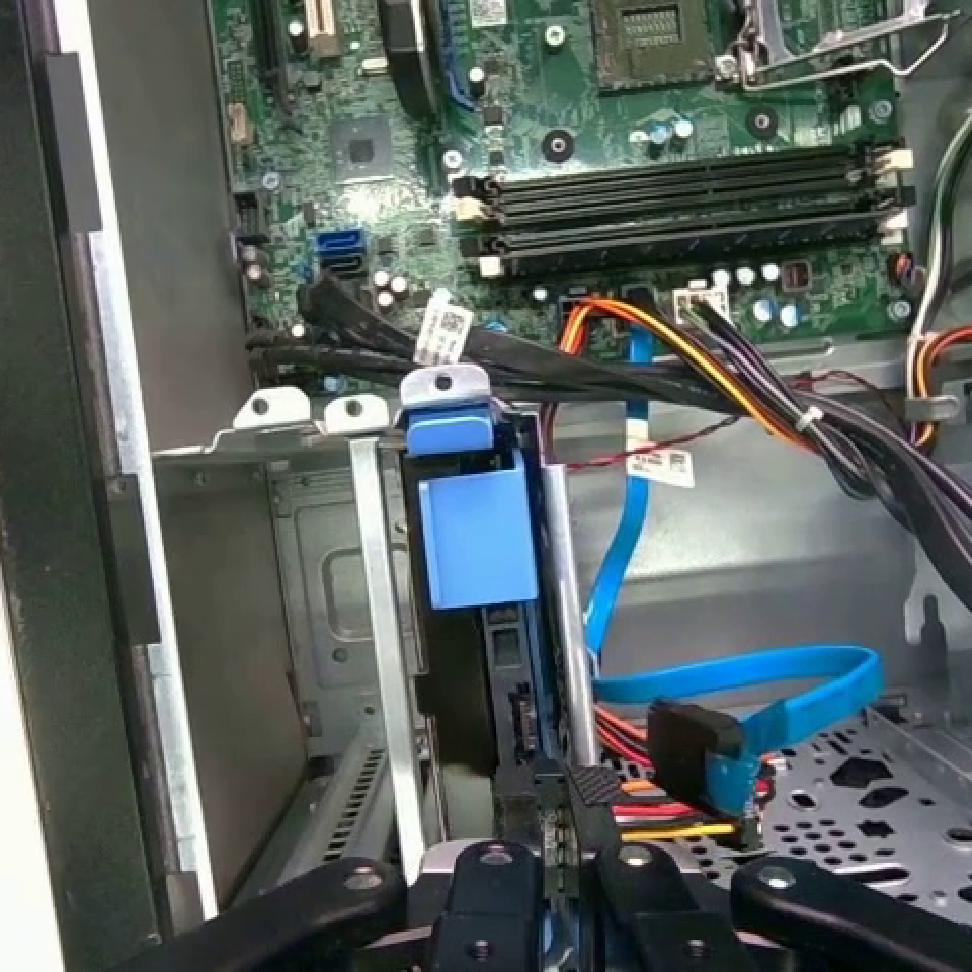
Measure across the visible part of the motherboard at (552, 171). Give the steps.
Physical size: about 23.8 cm
Edge pixels: (229, 171), (900, 171)
Size in pixels = 900 - 229 = 671 px
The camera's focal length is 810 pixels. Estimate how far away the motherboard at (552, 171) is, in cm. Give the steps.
Depth = focal length * physical size / size in pixels = 810 * 23.8 / 671 = 28.7 cm
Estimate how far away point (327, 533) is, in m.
0.311
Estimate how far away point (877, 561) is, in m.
0.315
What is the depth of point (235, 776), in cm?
22.4
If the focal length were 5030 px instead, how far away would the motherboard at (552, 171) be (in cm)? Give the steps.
Depth = focal length * physical size / size in pixels = 5030 * 23.8 / 671 = 178.4 cm
